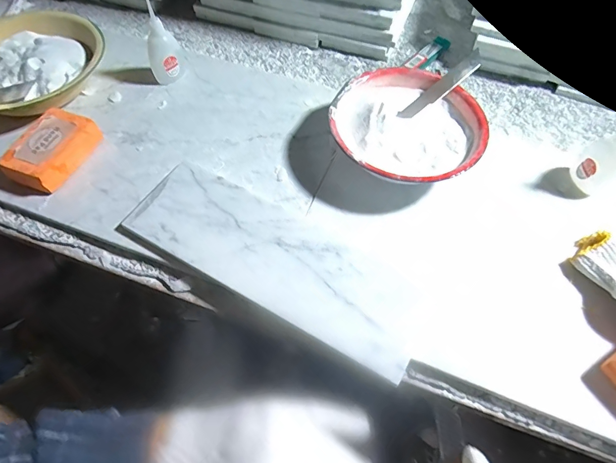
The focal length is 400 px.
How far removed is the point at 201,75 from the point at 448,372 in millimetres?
467

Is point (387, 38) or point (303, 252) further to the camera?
point (387, 38)

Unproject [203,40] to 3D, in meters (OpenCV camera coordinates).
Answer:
(-0.156, -0.285, 0.600)

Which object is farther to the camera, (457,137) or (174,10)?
(174,10)

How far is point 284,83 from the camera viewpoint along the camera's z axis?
540 mm

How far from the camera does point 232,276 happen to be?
1.233ft

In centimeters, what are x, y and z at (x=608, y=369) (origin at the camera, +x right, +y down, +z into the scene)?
(25.3, 11.6, 34.0)

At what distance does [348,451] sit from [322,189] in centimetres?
25.5

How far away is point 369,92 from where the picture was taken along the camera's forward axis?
46.1 cm

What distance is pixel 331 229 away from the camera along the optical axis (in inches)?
16.18

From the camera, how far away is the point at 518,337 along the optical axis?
36.5cm

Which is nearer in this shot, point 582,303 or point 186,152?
point 582,303

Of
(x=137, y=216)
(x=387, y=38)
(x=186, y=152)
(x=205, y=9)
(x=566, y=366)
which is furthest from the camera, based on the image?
(x=205, y=9)

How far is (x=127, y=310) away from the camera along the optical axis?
1.164 metres

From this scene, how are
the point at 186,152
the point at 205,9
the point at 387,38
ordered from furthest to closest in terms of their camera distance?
the point at 205,9 > the point at 387,38 > the point at 186,152

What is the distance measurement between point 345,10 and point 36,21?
0.418 m

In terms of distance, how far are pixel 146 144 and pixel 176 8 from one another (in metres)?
0.312

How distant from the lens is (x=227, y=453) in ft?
0.884

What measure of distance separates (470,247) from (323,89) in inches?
11.18

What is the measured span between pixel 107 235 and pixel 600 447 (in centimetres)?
48.4

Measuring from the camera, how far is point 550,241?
0.415m

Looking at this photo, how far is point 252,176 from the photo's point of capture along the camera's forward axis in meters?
0.454

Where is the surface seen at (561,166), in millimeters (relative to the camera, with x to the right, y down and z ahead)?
(294, -75, 467)
